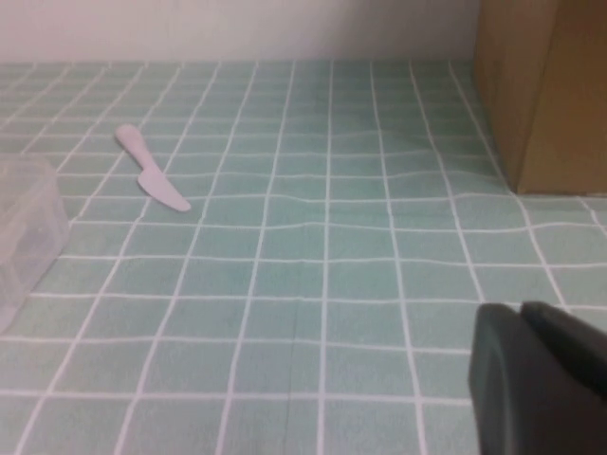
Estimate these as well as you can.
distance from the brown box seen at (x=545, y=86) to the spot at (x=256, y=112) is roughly 287 mm
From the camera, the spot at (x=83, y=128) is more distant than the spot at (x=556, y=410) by 496 mm.
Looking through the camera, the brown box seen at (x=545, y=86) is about 384 mm away.
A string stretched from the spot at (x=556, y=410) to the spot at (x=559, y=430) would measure 6 mm.
